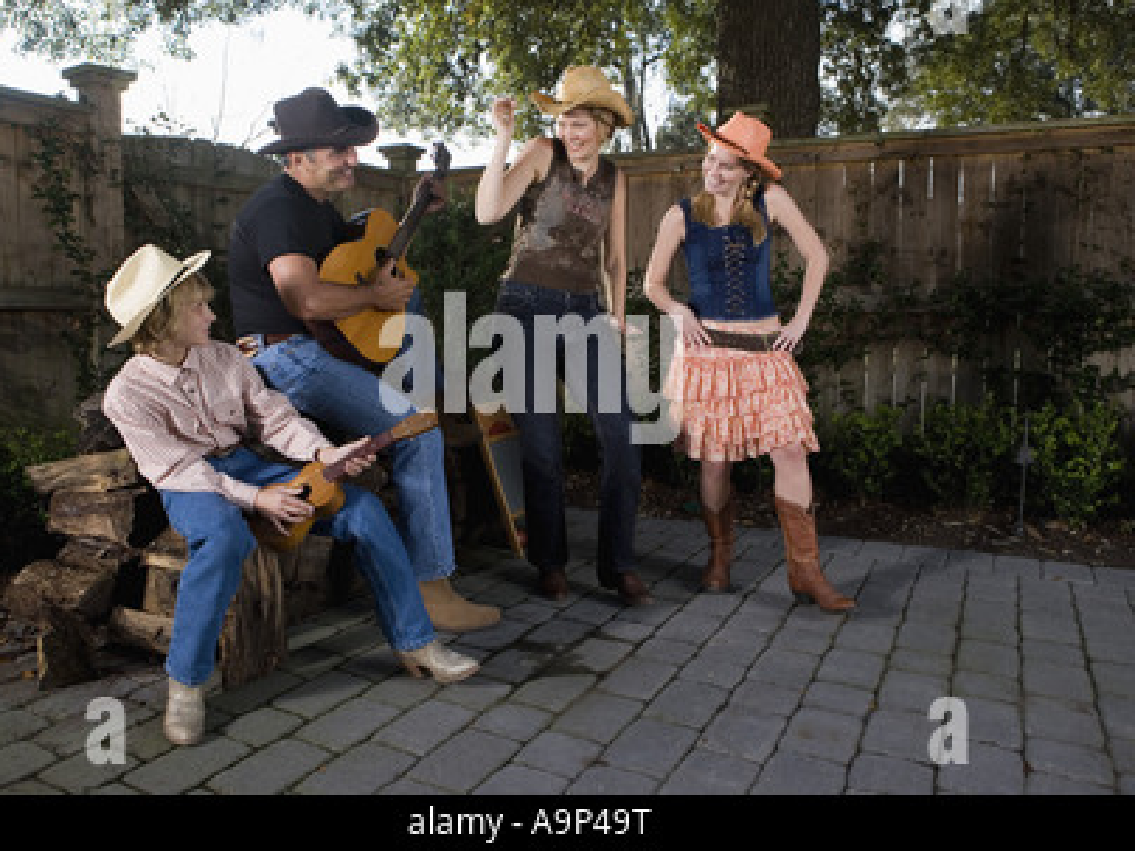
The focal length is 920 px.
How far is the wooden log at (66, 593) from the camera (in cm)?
328.3
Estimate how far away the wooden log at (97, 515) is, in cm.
335.4
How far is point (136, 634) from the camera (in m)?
3.246
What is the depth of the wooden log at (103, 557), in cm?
334.8
